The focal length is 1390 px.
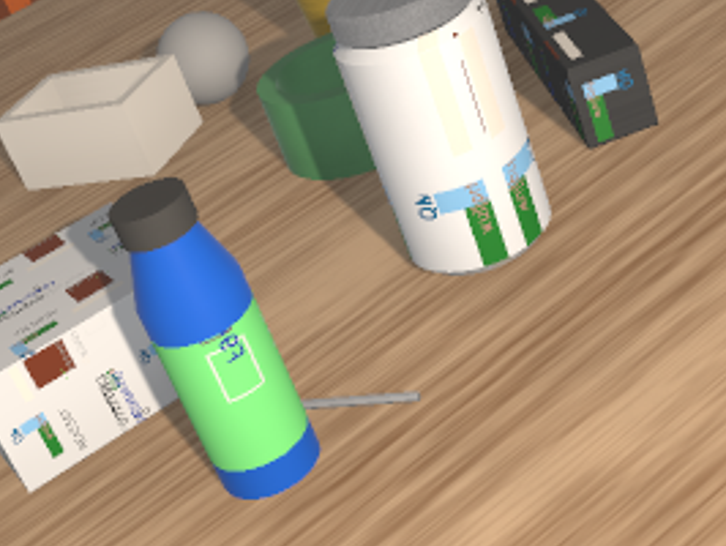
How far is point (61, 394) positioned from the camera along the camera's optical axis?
1.952 feet

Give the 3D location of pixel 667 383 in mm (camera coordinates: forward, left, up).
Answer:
(519, -114, -41)

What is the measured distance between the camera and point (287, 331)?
2.110ft

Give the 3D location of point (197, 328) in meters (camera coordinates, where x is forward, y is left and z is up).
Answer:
(0.503, 0.060, -0.020)

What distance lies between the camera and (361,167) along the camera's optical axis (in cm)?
75.5

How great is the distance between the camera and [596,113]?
683 millimetres

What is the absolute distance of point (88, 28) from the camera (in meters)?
1.173

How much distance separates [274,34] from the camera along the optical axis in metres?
1.001

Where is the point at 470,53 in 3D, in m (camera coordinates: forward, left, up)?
(0.579, -0.045, 0.092)

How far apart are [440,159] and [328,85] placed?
0.791ft

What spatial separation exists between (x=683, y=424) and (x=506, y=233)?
0.148 metres

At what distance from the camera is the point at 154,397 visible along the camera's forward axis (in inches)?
24.35

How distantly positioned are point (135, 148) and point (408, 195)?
28.7 cm

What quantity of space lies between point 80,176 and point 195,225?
0.396 m

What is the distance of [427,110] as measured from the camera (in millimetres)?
582

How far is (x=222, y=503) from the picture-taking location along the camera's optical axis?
1.801 feet
